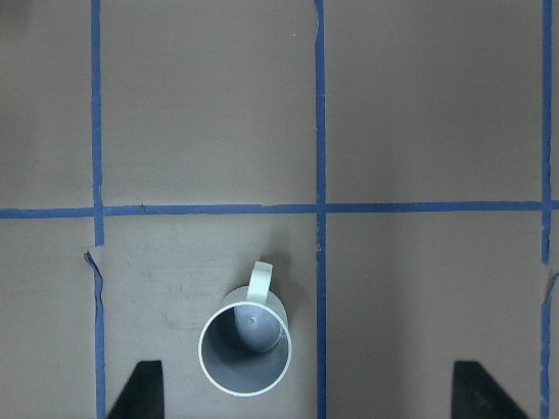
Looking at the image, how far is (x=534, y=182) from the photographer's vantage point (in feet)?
1.688

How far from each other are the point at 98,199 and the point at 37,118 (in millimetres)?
111

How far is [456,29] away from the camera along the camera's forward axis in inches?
20.01

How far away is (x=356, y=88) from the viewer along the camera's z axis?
20.06 inches

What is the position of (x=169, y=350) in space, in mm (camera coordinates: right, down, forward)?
(-121, 154, 518)

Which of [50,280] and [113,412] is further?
[50,280]

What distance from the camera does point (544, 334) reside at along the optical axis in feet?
1.705

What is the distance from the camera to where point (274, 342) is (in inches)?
20.40

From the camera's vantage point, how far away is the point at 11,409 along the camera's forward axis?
0.518 meters

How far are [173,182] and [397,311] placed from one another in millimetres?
280

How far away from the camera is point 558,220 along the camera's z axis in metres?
0.516

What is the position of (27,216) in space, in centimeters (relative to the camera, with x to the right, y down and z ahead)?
(-27.5, 0.7, 51.0)

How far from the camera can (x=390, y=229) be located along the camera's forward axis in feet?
1.689

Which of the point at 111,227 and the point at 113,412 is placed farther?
the point at 111,227

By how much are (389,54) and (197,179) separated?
0.807 ft

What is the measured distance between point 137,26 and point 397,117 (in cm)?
29.6

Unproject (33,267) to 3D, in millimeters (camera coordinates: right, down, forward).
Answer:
(-269, 63, 512)

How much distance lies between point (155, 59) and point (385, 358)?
1.338ft

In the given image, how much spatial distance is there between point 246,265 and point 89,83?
26.1cm

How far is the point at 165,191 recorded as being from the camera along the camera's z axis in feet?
1.677

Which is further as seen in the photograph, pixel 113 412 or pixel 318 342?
pixel 318 342
